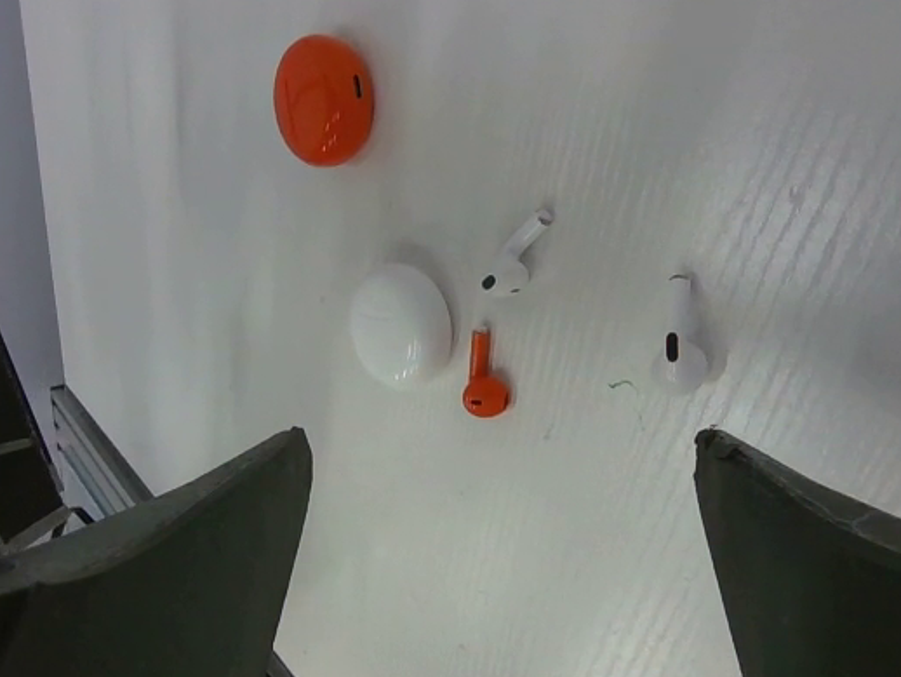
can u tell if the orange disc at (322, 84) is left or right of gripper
left
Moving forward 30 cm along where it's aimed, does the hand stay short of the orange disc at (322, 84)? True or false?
false
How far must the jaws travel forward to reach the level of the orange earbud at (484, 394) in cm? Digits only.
6.3
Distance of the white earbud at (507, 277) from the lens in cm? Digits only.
21.8
